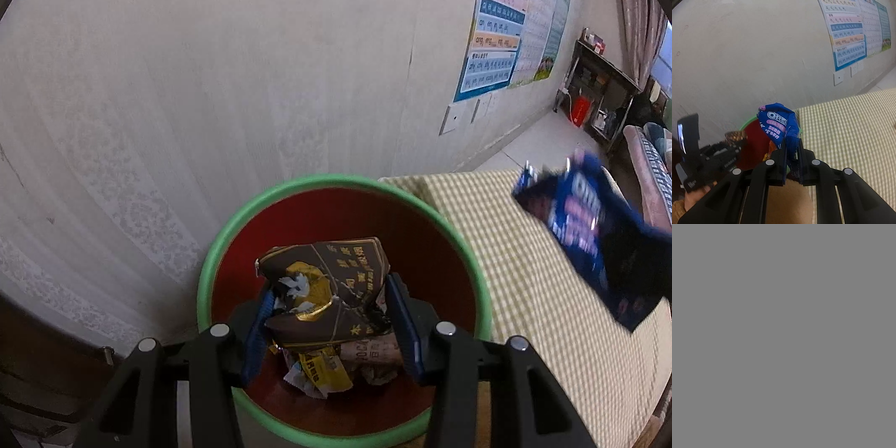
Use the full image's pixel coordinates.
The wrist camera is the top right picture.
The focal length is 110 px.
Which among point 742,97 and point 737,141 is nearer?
point 737,141

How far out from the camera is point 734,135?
0.23 m

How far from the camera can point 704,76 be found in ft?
1.06

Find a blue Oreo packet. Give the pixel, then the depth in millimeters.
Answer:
[778, 124], 152 millimeters

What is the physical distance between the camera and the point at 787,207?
13.0 cm

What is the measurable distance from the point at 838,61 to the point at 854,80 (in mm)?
272

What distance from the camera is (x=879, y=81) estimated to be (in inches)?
32.70

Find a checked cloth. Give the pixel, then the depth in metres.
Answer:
(851,138), 0.237 metres

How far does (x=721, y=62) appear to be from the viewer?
329 mm

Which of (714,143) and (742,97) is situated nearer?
(742,97)

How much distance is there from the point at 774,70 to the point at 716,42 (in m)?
0.28

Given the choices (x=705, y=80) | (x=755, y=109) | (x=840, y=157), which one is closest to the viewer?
(x=840, y=157)

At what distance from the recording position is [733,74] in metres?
0.38

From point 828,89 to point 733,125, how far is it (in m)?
0.60

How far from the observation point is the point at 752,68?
0.39 metres

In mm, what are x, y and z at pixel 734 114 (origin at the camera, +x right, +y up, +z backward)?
(-242, -11, -481)

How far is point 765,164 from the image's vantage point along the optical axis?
0.07m

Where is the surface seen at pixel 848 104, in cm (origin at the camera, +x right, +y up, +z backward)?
(21.5, 2.6, -30.7)

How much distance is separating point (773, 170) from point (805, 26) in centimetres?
51.7
